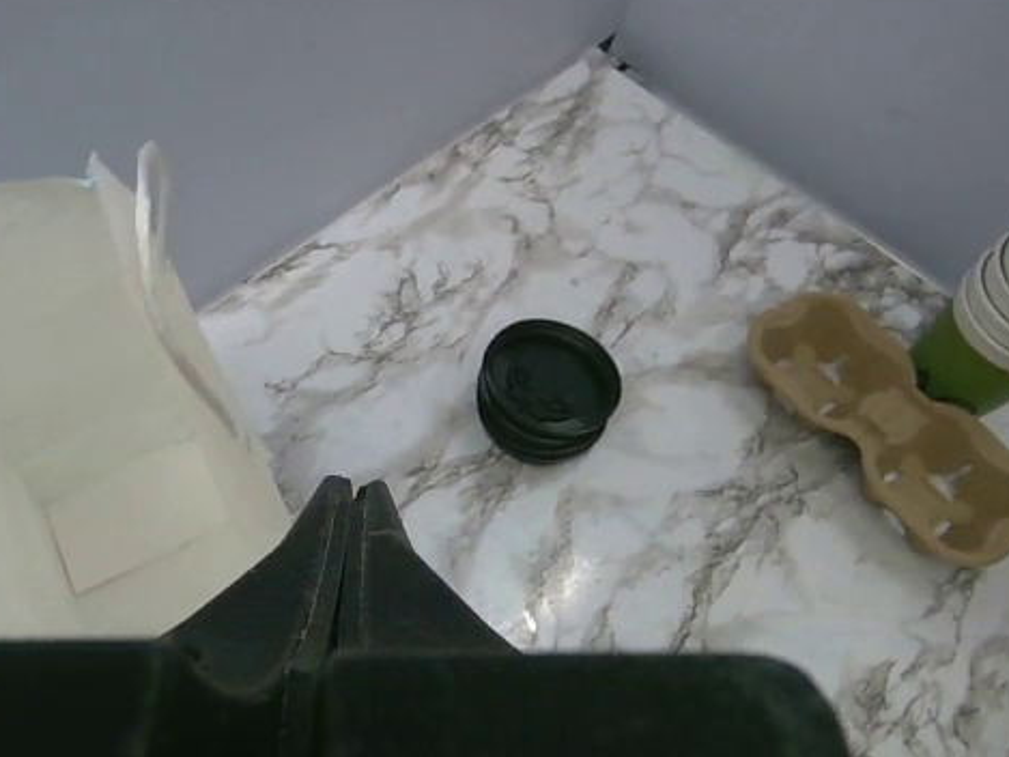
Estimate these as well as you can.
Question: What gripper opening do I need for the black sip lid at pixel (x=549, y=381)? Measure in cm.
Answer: roughly 8.8 cm

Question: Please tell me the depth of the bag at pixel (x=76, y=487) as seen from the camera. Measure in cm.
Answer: Close to 55.8 cm.

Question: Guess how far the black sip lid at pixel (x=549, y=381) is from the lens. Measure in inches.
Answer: The depth is 22.3 in.

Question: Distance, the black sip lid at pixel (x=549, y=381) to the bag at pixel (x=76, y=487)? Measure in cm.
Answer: Approximately 32.3 cm.

